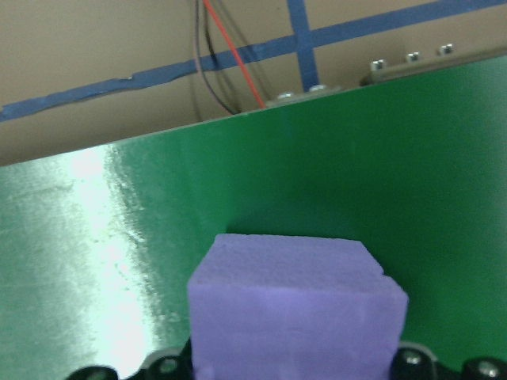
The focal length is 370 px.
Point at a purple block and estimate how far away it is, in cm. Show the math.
Position in the image: (287, 308)
Edge pixels: (190, 307), (405, 307)
Apparent size = 405 − 190 = 215 px
True size ≈ 6.7 cm
Distance = focal length × true size ÷ apparent size = 370 × 6.7 ÷ 215 = 11.5 cm
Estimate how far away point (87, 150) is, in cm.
16.3
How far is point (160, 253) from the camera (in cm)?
16.7
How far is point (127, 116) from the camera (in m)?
0.23
